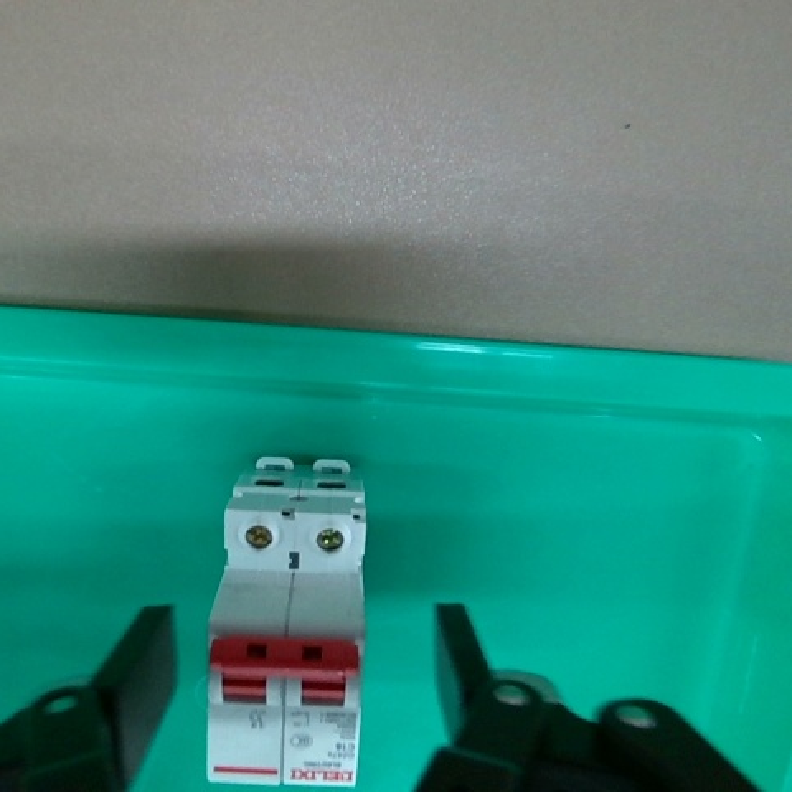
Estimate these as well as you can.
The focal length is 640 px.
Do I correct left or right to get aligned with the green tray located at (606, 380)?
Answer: right
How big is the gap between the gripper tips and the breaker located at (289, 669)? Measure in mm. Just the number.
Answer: 26
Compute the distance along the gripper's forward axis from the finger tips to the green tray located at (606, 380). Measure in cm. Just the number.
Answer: 1.6
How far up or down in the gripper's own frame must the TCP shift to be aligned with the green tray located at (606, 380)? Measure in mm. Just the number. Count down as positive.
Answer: -63
